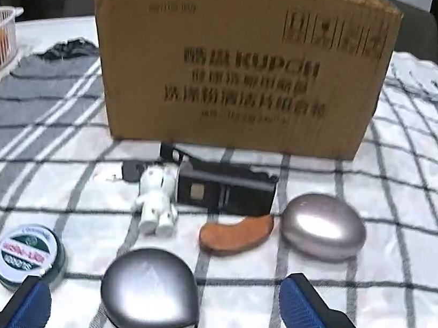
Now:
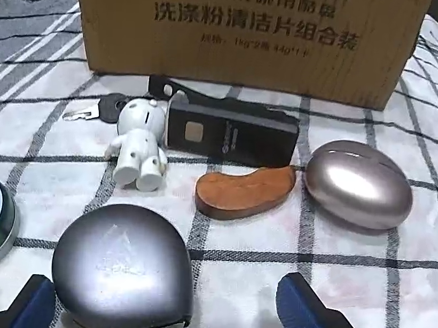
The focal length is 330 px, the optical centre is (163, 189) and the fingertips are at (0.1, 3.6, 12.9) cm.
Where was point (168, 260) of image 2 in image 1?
[182, 285]
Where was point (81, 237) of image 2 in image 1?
[120, 271]
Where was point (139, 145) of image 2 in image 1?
[157, 204]
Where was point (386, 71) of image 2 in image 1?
[352, 129]
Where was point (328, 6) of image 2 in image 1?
[301, 83]
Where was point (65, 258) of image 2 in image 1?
[110, 287]
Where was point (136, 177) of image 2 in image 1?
[155, 227]
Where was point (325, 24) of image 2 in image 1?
[299, 98]
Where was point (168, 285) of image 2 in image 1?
[183, 302]
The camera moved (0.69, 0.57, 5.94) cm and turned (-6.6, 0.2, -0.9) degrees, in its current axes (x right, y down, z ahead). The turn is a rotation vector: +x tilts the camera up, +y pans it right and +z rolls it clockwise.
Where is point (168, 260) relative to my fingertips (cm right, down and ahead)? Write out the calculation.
In image 1: (182, 285)
Lens distortion: too large to triangulate
Estimated depth ≈ 11.6 cm
Right of the camera = (x - centre x) * depth / focal length = (168 - 163) * 11.6 / 330 = 0.2 cm
Down from the camera = (y - centre y) * depth / focal length = (260 - 189) * 11.6 / 330 = 2.5 cm
Offset = (right, down, depth) - fingertips = (0.2, 2.5, 11.6) - (0.1, 3.6, 12.9) = (0.1, -1.1, -1.3) cm
If I closed now, would that point be between the fingertips? maybe
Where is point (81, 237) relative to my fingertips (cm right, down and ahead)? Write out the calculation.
In image 1: (120, 271)
Lens distortion: small
With the camera's turn undone = (120, 271) rotated by (6.6, -0.2, 0.9) degrees = (119, 231)
Shift in x = 119 - 81 = 38 px
Pixels from centre = 119 - 163 = -44 px
Depth = (focal length * move right - pixels from centre * move ahead) / shift = (330 * 0.69 - (-44) * 5.94) / 38 = (227.7 - (-261.36)) / 38 = 489.06 / 38 = 12.9 cm
Right of the camera = (x - centre x) * depth / focal length = (81 - 163) * 12.9 / 330 = -3.2 cm
Down from the camera = (y - centre y) * depth / focal length = (237 - 189) * 12.9 / 330 = 1.9 cm
Offset = (right, down, depth) - fingertips = (-3.2, 1.9, 12.9) - (0.1, 3.6, 12.9) = (-3.3, -1.7, 0.0) cm
If I closed now, would that point be between the fingertips? maybe
